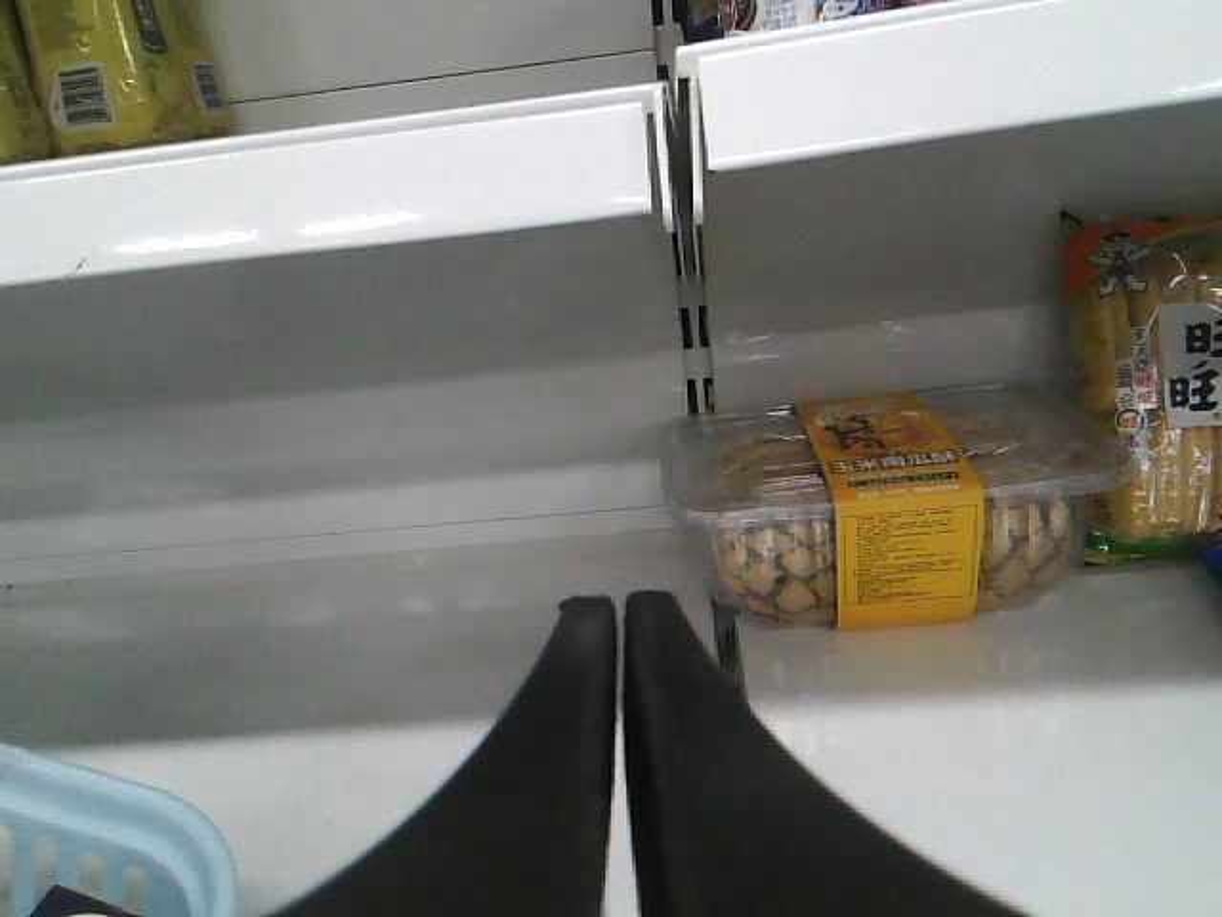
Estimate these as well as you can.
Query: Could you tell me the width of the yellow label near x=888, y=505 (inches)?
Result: Side to side, the width of the yellow label near x=888, y=505 is about 2.8in.
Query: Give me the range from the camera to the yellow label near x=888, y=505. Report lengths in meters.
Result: The estimated depth of the yellow label near x=888, y=505 from the camera is 0.467m.
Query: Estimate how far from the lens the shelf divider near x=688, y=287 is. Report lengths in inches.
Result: Relative to the camera, the shelf divider near x=688, y=287 sits at a depth of 23.6in.
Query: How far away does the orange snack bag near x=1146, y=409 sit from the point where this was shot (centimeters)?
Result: From the viewpoint of this photo, the orange snack bag near x=1146, y=409 is 52.9cm away.
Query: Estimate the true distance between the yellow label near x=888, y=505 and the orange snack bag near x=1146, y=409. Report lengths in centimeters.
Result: The yellow label near x=888, y=505 and the orange snack bag near x=1146, y=409 sit about 17.9cm from each other.
